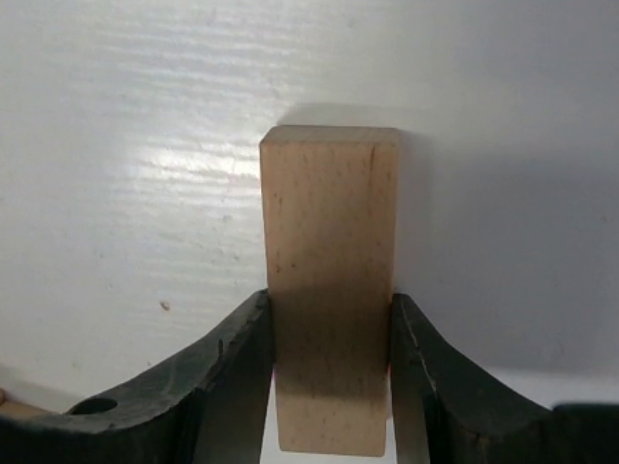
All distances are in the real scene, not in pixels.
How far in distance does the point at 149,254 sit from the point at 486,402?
10.6 cm

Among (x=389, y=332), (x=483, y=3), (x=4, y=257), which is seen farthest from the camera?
(x=4, y=257)

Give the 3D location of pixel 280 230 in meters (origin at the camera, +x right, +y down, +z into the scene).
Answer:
(-0.006, 0.000, 0.128)

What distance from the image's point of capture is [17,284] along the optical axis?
0.552 feet

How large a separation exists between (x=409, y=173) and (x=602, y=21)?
0.052 m

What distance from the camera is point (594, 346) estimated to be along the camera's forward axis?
0.466ft

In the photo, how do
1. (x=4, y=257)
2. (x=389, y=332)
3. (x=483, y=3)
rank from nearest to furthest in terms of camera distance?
(x=483, y=3) < (x=389, y=332) < (x=4, y=257)

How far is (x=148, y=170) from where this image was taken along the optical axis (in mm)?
146

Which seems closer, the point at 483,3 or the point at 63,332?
the point at 483,3

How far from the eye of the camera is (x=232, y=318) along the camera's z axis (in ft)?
0.412

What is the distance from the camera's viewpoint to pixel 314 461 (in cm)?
17.6

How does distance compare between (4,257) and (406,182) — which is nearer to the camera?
(406,182)

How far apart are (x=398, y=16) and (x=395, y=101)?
0.018 m

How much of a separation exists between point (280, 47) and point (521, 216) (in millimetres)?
69

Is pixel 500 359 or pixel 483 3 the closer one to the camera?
pixel 483 3

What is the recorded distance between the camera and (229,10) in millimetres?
126

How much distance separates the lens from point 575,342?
0.467 ft

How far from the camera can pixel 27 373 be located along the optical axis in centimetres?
18.2

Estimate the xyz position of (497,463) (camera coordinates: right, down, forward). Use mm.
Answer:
(16, 20, 46)

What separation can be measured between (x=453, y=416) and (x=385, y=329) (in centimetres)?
6.7

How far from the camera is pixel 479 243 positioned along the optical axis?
137mm

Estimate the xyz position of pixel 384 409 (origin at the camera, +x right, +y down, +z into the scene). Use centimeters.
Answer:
(2.0, 4.6, 14.4)

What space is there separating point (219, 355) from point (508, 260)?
7.7cm
